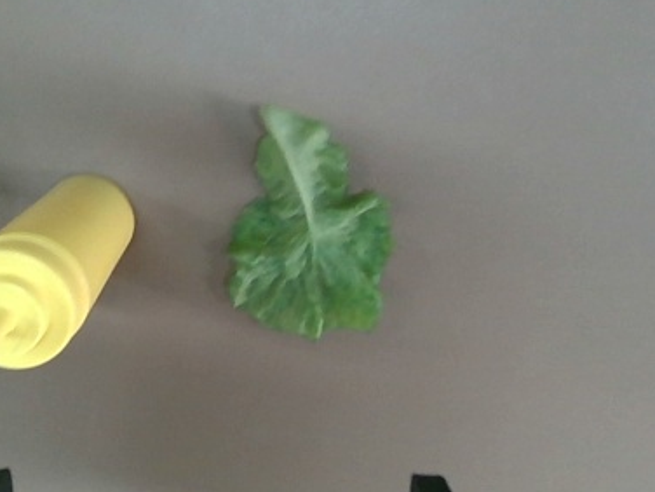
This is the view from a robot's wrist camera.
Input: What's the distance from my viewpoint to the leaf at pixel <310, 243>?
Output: 463 millimetres
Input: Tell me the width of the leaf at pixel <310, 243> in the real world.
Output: 108 millimetres
